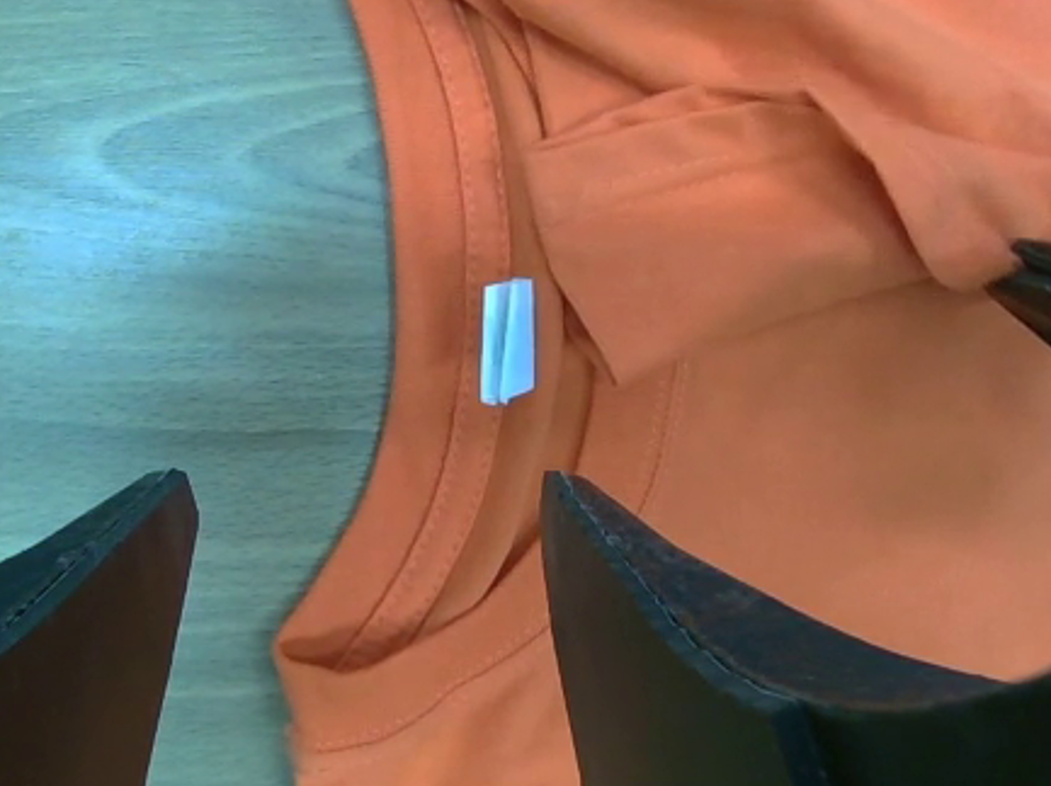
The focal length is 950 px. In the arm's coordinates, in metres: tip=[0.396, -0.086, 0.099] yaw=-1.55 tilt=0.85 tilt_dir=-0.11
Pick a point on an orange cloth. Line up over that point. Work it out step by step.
Orange cloth: pixel (743, 81)
Where the gripper would land: (329, 436)
Offset right in the image ≈ 0.096 m
Offset up in the image ≈ 0.083 m
Image right, in the arm's axes = (cos(yaw), sin(yaw)) = (cos(-1.55), sin(-1.55)) = (0.021, -1.000)
Image up, in the arm's axes = (-sin(yaw), cos(yaw)) = (1.000, 0.021)
Move = offset right * image right + offset up * image up = 0.096 * (0.021, -1.000) + 0.083 * (1.000, 0.021) = (0.085, -0.094) m
Goal = tip + move = (0.396, -0.086) + (0.085, -0.094) = (0.481, -0.180) m
Length of the move = sqrt(0.085^2 + (-0.094)^2) = 0.127 m
Lined up before moving (within 0.02 m)? 0.127 >= 0.02, so no
